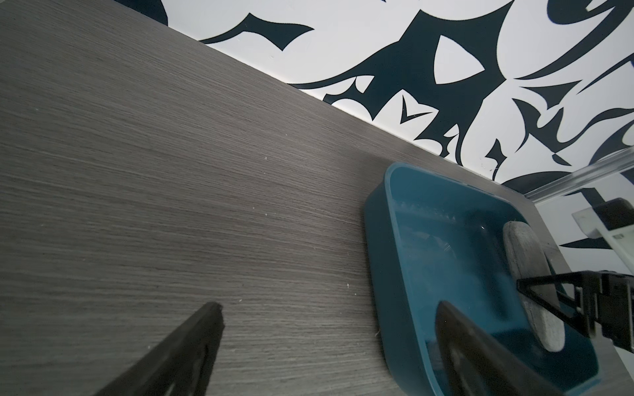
[request] how far is the tray near x=377, y=256 in front of gripper along the direction its pointing
[reply] 0.135 m along the approach axis.
[request] lateral delta fingertips to the tray near x=377, y=256
[reply] Should be 0.065 m right.
